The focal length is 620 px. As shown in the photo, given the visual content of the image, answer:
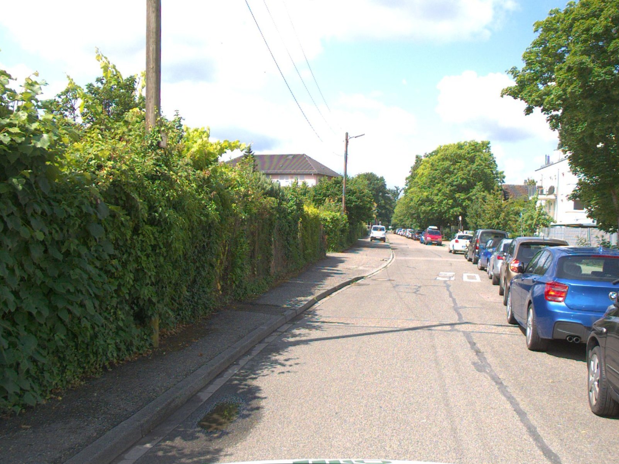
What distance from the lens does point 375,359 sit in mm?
7663

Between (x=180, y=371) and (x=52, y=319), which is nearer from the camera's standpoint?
(x=52, y=319)

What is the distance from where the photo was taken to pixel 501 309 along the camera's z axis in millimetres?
13372

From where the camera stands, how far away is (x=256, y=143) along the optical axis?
30.2 feet

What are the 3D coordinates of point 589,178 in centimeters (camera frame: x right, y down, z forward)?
(1277, -233, 2844)

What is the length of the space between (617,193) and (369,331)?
23577 millimetres

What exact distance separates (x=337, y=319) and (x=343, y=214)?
32892mm

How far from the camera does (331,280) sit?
59.4 feet

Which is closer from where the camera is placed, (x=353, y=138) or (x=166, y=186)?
(x=166, y=186)

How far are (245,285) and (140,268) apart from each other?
6.00m

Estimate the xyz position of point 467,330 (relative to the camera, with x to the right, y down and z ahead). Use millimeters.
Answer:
(2572, 1539, 10212)

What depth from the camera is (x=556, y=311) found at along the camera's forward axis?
8.03 m

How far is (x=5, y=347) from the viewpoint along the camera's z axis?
4.32m

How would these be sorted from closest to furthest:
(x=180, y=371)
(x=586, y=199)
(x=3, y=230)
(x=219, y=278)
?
1. (x=3, y=230)
2. (x=180, y=371)
3. (x=219, y=278)
4. (x=586, y=199)

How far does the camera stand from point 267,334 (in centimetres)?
896

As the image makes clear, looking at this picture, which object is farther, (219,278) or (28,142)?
(219,278)

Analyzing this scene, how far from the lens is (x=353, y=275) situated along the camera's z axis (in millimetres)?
20330

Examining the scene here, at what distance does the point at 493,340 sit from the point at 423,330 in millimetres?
1208

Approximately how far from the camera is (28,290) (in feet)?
16.3

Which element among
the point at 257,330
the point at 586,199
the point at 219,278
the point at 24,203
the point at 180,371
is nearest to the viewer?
the point at 24,203

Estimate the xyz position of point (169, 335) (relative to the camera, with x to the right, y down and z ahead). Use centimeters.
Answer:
(-180, 127, 804)

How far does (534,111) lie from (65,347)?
2870cm

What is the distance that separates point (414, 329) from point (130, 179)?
5771mm
